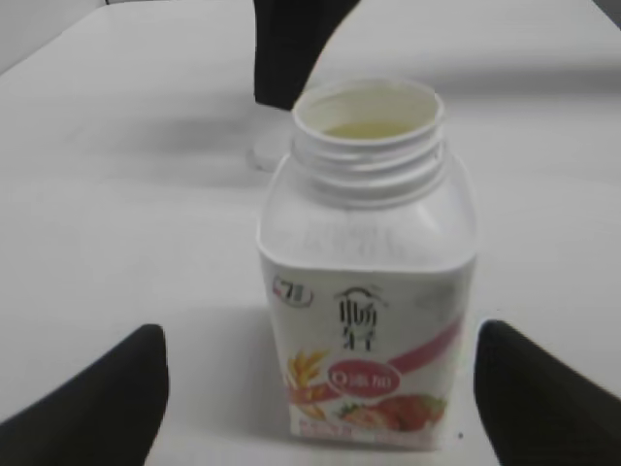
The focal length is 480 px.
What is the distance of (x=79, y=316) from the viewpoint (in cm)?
22.6

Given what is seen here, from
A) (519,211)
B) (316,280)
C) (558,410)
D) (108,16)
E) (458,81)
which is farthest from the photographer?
(108,16)

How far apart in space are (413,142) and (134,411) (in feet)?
0.267

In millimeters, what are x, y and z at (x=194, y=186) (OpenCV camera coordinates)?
(-72, -19, 298)

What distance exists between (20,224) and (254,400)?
0.194 metres

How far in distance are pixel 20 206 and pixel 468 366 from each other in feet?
0.903

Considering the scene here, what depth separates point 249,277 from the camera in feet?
0.767

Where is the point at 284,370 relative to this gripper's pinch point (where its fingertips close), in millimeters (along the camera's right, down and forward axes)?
(-10, 11, 24)

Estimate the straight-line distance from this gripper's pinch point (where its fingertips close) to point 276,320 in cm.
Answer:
1.7

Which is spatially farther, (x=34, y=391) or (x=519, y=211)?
(x=519, y=211)

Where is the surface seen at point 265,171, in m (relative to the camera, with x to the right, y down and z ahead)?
(-0.029, -0.029, 0.303)

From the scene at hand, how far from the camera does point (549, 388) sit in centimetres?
8.7

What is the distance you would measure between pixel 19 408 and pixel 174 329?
6.5 cm

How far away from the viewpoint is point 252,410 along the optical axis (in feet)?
0.594

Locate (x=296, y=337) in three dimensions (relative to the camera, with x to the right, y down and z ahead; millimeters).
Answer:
(-4, 32, 129)

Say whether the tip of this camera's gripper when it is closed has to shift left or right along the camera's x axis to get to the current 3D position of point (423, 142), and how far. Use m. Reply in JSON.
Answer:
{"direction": "right", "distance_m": 0.022}

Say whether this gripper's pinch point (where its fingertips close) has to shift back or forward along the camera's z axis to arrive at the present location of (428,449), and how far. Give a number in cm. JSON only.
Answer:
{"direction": "forward", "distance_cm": 4.3}

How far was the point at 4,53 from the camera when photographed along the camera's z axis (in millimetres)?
483

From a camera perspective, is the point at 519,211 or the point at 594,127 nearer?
the point at 519,211

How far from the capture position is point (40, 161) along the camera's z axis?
0.342 m

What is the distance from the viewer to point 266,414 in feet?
0.588

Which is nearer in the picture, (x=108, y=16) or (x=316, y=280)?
(x=316, y=280)

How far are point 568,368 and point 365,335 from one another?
1.83 inches

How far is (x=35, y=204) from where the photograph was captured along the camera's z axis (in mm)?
301

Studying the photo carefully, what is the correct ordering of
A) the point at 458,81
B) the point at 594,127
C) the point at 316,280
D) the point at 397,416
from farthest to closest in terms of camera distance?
the point at 458,81, the point at 594,127, the point at 397,416, the point at 316,280

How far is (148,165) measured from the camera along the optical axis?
1.057 feet

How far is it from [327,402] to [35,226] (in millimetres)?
221
